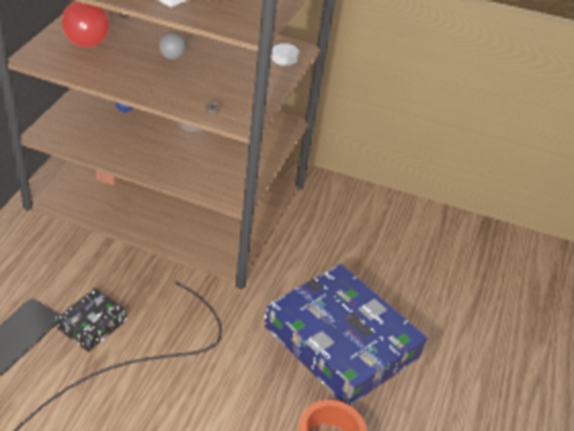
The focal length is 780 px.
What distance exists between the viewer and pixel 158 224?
55.90 inches

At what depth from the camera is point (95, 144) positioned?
1.333 metres

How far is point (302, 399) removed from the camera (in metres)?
1.182

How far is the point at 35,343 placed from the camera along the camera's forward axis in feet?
3.915

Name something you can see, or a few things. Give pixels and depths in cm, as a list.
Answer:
- box [345, 333]: 121.8 cm

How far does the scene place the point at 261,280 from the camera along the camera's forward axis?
1356 millimetres

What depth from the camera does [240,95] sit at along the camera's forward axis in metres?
1.219

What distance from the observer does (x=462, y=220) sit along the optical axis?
60.22 inches

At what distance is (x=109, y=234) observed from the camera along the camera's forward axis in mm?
1387
